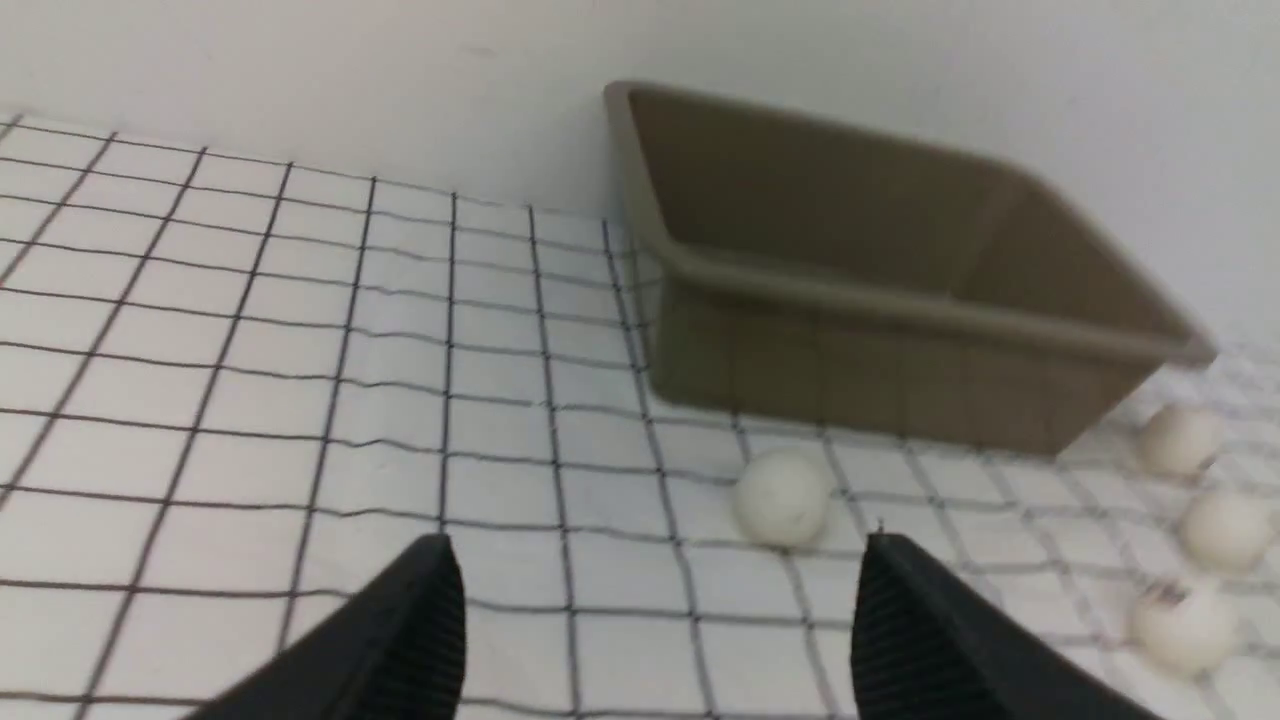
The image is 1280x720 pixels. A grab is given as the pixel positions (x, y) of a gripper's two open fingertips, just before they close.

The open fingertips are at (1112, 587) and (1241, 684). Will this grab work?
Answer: Yes

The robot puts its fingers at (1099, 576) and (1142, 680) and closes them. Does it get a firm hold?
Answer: No

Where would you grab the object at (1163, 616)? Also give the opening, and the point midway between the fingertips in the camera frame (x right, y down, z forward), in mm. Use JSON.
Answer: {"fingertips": [[1103, 595], [1242, 688]], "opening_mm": 63, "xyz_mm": [231, 118, 398]}

